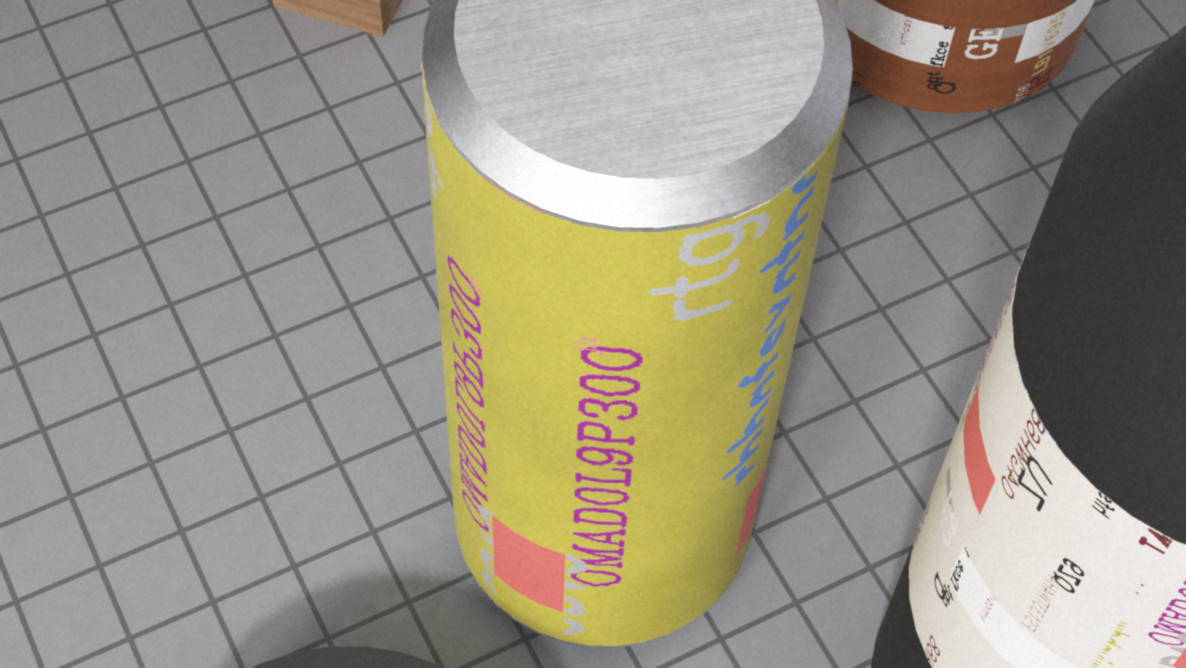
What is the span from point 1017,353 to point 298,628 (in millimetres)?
153

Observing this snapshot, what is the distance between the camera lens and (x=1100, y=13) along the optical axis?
0.416 metres

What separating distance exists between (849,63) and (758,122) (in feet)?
0.057

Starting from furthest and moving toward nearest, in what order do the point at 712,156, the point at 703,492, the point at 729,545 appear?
the point at 729,545
the point at 703,492
the point at 712,156

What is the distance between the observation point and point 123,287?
37.3cm

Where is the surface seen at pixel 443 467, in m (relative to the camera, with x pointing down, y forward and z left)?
(0.024, 0.355, 0.027)

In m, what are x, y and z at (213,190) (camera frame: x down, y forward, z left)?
(-0.028, 0.386, 0.075)

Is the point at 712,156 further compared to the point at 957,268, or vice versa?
the point at 957,268

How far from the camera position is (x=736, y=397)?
0.885ft

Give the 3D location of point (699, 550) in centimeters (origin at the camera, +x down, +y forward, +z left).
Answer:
(3.4, 30.9, -1.7)

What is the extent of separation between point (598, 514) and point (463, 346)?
36 mm

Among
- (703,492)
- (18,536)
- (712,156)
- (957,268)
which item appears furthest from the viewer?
(957,268)

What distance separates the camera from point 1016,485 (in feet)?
0.799

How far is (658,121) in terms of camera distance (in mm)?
229

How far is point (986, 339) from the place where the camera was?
37.2cm

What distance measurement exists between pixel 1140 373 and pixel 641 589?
0.123 meters

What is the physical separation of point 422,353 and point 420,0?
0.287 feet

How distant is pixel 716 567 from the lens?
1.055 feet

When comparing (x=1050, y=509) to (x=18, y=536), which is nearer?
(x=1050, y=509)

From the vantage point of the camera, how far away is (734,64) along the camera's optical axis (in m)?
0.234

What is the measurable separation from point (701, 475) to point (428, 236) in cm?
11.5

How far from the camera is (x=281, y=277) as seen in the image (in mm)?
375
